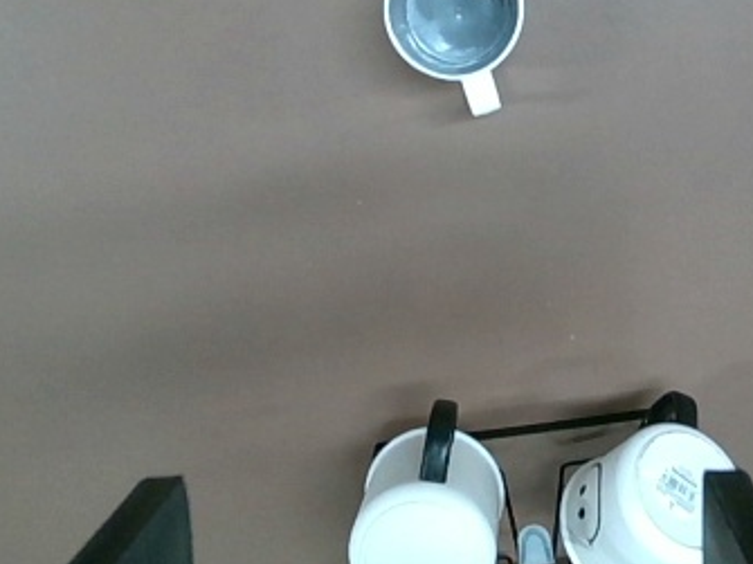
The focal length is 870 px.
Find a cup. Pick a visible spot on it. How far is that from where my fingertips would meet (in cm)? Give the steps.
Where the fingertips would meet: pixel (447, 488), depth ≈ 16.4 cm
Cup: pixel (425, 526), depth ≈ 51.2 cm
Ahead = object depth − fingertip depth = 51.2 − 16.4 = 34.8 cm
Right of the fingertips ≈ -3.6 cm
Down from the fingertips ≈ 15.0 cm
Straight-line distance = √(ahead² + right² + down²) = √(34.8² + (-3.6)² + 15.0²) = 38.1 cm
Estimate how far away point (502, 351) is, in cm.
64.4
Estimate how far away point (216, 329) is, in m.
0.640
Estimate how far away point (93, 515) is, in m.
0.668
